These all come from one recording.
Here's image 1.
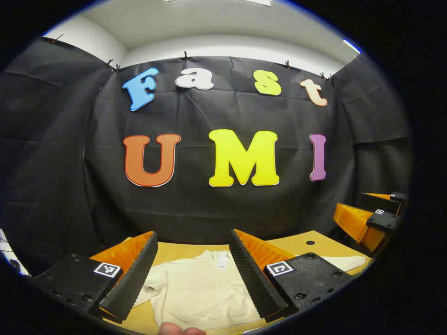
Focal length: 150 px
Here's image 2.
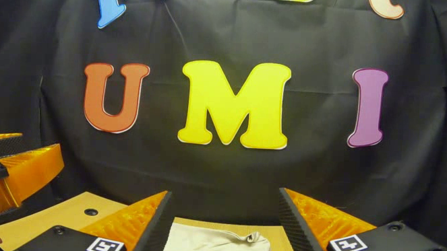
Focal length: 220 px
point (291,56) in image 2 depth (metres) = 0.65
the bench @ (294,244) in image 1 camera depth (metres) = 0.59
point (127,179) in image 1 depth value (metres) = 0.61
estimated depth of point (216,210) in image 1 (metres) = 0.65
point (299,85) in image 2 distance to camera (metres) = 0.65
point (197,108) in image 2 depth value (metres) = 0.69
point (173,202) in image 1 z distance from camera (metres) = 0.63
